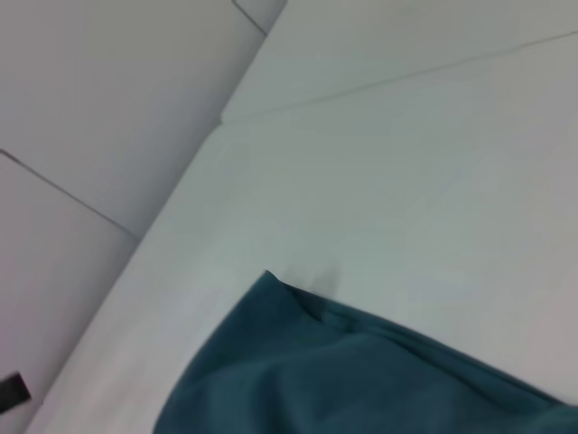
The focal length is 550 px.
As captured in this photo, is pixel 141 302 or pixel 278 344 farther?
pixel 141 302

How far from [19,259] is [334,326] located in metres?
0.55

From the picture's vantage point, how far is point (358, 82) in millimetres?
590

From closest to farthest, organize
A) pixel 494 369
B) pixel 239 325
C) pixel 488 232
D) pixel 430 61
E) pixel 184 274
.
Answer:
pixel 494 369
pixel 488 232
pixel 239 325
pixel 430 61
pixel 184 274

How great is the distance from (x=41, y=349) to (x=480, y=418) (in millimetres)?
668

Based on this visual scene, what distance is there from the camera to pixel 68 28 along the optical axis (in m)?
0.75

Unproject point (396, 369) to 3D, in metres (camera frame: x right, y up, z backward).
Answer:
(0.060, -0.088, -0.324)

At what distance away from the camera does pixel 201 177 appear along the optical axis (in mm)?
769

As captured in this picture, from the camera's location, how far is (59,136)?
0.77 m

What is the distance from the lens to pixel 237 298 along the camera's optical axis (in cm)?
52.1

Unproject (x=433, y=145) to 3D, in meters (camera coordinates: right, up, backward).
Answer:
(0.111, 0.059, -0.439)

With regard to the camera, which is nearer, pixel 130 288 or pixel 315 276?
pixel 315 276

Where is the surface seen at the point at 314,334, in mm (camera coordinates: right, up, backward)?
(15, -82, -390)

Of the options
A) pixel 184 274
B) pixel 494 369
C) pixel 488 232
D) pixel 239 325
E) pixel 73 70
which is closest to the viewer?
pixel 494 369

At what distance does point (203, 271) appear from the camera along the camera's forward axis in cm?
60.3

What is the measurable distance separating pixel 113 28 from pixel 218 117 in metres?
0.20

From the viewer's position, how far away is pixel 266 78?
806 mm

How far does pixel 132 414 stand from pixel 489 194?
1.304 feet

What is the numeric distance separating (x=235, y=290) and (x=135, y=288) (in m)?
0.24

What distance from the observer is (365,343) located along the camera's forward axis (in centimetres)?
34.5

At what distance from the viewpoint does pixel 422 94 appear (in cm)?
49.1

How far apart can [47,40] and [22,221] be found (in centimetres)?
24.7

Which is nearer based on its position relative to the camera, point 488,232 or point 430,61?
point 488,232
